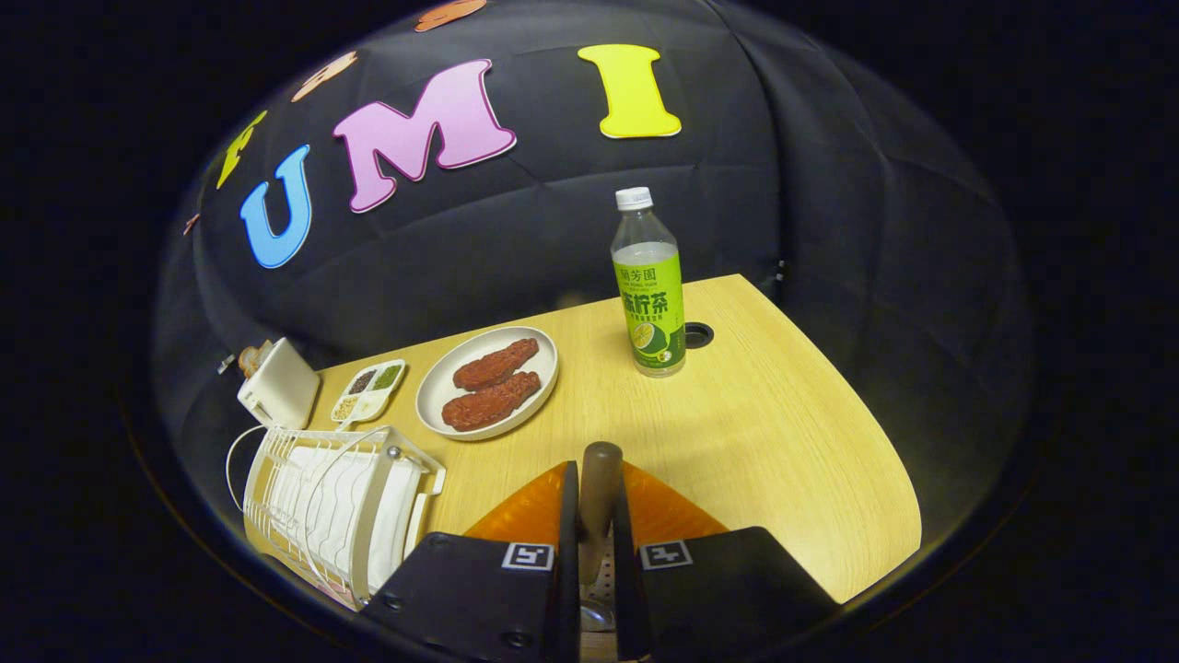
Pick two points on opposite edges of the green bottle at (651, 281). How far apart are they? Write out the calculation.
Physical size ≈ 5.7 cm
Edge pixels: (619, 287), (681, 276)
Size in the image = √((681 − 619)² + (287 − 276)²) = 63 px
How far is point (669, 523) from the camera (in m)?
0.084
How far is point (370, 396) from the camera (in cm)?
38.5
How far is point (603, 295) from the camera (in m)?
0.602
